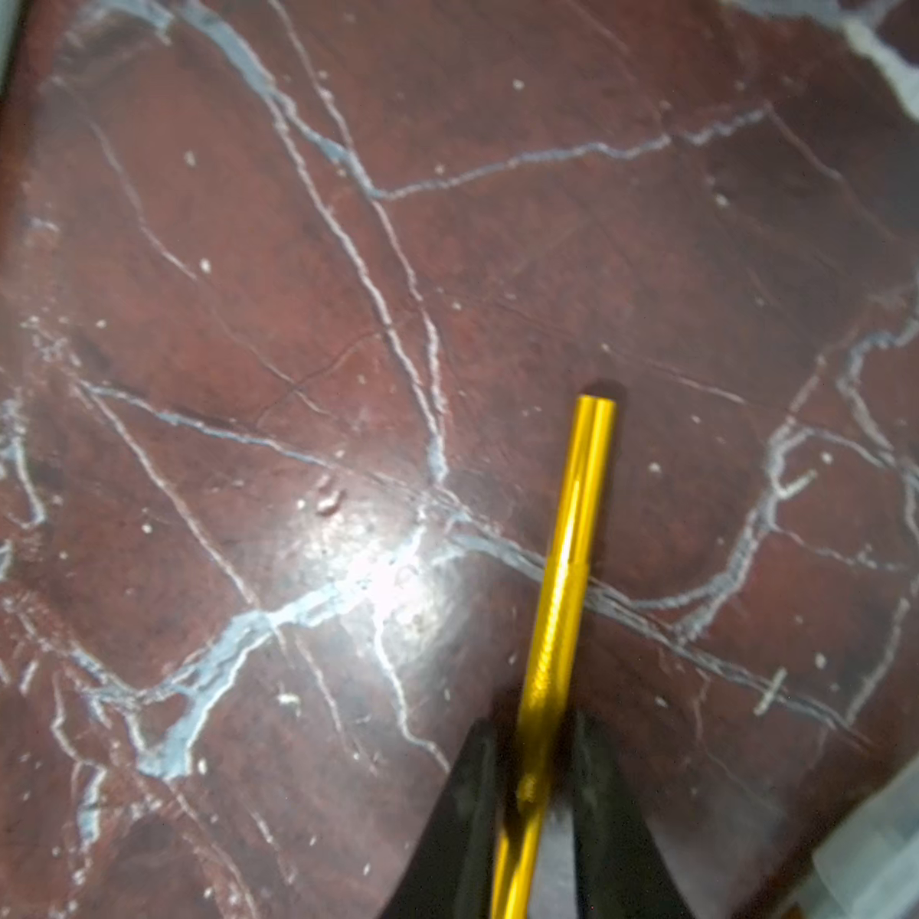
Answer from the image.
Distance from the claw tips to the translucent cap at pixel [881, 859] is estimated at 6.0 centimetres.
